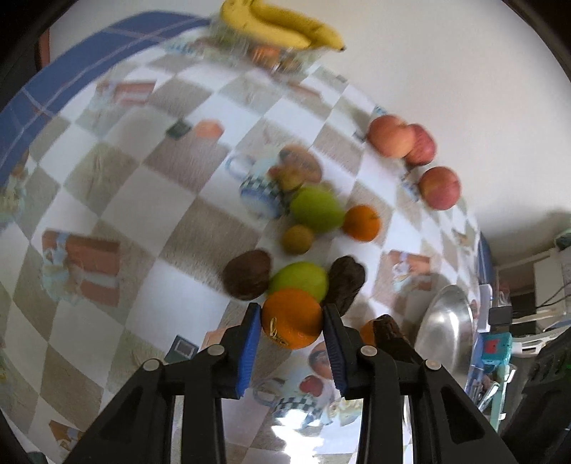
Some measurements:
how far away is the spot at x=253, y=279 from the camera in this shot
Use metres. Roughly is fine. Leave out the unit.
0.15
What distance separates the spot at x=288, y=245 from the spot at x=157, y=160? Use metres. Roughly is fine. Leave out the unit.
0.14
What depth would a depth sensor at the camera report for the spot at x=114, y=323? Use metres. Roughly is fine. Leave out the unit.
0.12
